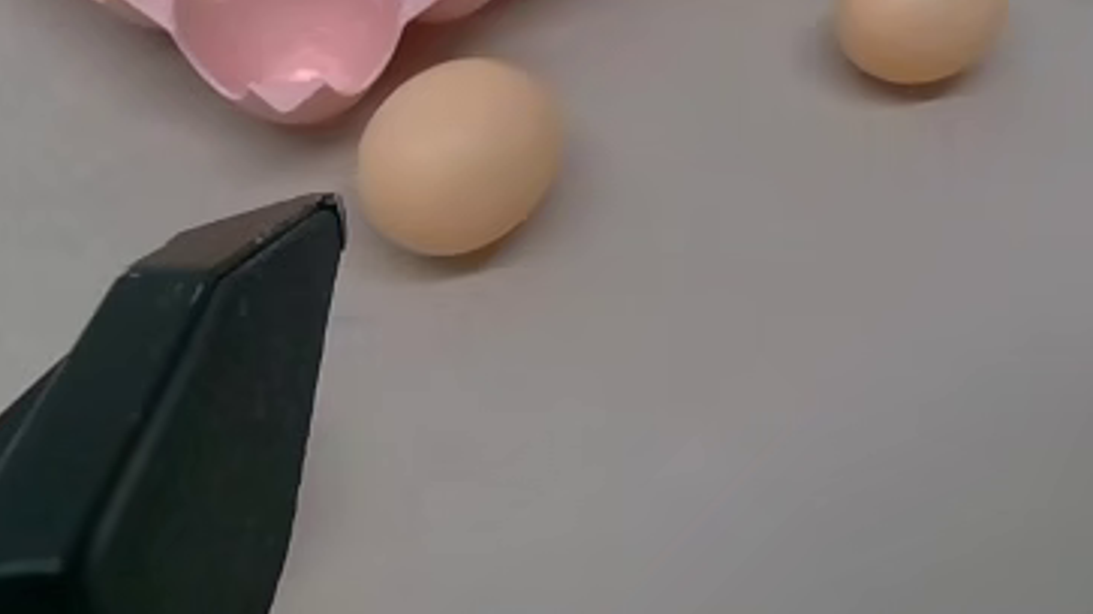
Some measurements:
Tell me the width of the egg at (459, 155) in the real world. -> That'd be about 4.1 cm.
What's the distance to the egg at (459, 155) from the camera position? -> That's 23.3 cm.
